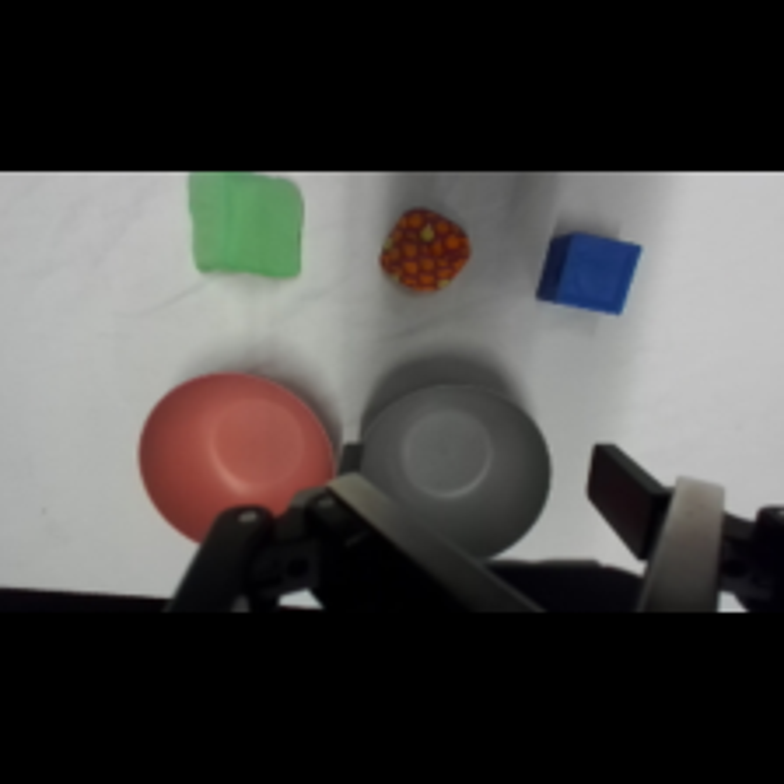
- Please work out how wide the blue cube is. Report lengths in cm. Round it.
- 6 centimeters.
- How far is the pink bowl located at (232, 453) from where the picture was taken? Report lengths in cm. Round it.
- 43 centimeters.
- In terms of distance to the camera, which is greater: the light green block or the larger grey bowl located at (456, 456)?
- The larger grey bowl.
